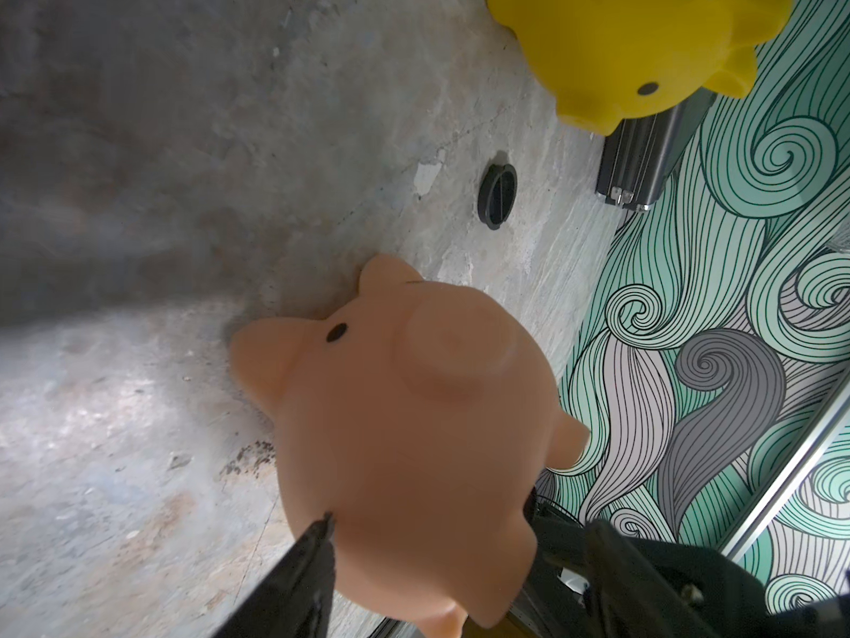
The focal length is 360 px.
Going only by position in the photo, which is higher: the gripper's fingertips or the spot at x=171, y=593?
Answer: In the photo, the gripper's fingertips appear higher than the spot at x=171, y=593.
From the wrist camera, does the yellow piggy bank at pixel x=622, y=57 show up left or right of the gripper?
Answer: The answer is right.
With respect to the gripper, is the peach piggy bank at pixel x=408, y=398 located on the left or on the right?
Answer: I'm going with left.
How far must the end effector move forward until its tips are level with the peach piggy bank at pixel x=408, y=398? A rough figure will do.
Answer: Approx. 2cm.
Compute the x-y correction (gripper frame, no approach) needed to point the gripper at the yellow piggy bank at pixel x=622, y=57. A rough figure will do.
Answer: Shift 6cm right and 11cm up.
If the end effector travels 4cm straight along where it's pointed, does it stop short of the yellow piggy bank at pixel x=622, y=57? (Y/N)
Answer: Y
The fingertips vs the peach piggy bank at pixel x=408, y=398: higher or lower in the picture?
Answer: The fingertips are lower in the picture.
